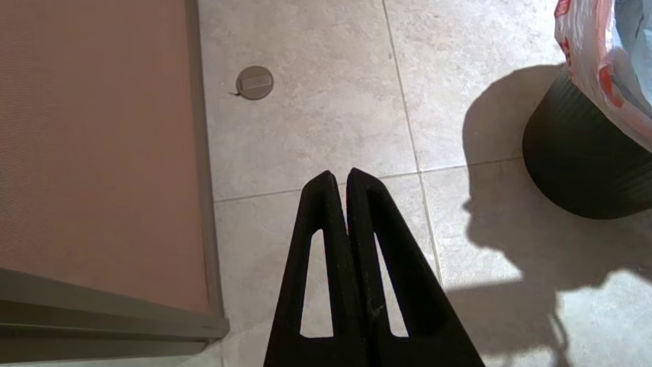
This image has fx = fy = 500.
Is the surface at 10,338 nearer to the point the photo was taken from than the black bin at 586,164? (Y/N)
Y
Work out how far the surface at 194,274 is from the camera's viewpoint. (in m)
0.551 m
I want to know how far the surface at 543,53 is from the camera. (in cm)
80.3 cm
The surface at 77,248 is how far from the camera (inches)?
11.3 in
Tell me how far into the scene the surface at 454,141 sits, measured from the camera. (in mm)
752 mm
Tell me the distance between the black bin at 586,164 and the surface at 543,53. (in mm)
257 mm
